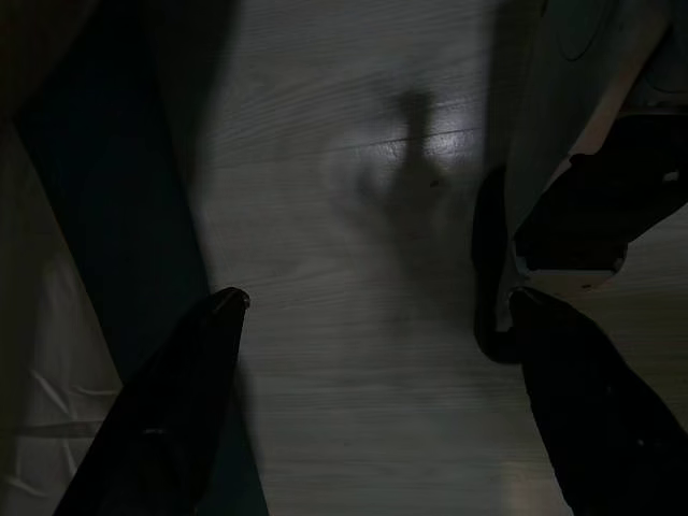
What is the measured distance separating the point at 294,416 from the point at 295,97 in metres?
0.415

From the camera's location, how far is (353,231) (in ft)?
1.665

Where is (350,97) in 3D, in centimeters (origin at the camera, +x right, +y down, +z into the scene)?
(0.3, -17.0, 46.6)

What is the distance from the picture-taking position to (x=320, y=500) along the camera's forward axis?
628 mm

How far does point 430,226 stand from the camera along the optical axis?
0.486 m

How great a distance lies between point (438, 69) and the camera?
1.447 feet

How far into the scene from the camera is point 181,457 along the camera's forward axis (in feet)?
0.232

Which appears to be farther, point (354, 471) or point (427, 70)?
point (354, 471)

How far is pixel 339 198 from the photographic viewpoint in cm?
50.0

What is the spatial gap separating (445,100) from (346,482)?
1.678 feet

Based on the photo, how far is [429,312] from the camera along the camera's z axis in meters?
0.515

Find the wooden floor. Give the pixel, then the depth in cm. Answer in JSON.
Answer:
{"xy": [345, 194], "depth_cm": 49.7}

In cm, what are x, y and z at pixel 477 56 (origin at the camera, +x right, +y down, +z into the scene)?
(12.7, -19.7, 42.8)

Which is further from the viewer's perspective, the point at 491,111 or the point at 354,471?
the point at 354,471

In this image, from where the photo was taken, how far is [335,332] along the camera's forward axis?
55.1 cm

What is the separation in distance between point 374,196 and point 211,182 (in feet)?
0.660

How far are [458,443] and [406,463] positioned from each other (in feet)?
0.254
